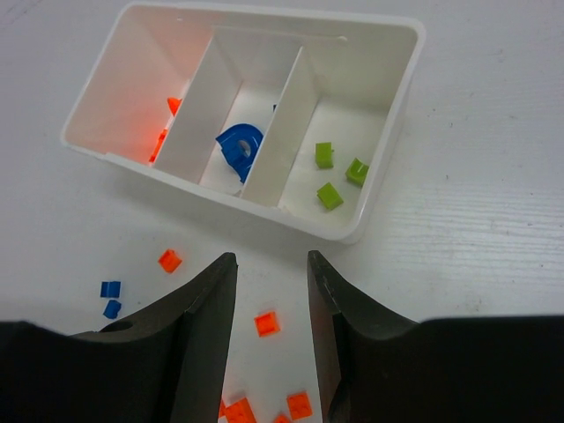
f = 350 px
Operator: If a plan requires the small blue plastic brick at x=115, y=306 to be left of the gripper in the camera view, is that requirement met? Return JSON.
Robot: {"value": "yes"}
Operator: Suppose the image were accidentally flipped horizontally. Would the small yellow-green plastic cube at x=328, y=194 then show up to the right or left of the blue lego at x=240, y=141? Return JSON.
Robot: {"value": "left"}
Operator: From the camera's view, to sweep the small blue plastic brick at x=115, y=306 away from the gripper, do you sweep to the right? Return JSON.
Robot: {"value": "no"}
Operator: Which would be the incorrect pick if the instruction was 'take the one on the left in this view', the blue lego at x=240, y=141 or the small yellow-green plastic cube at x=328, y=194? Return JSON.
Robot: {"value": "the small yellow-green plastic cube"}
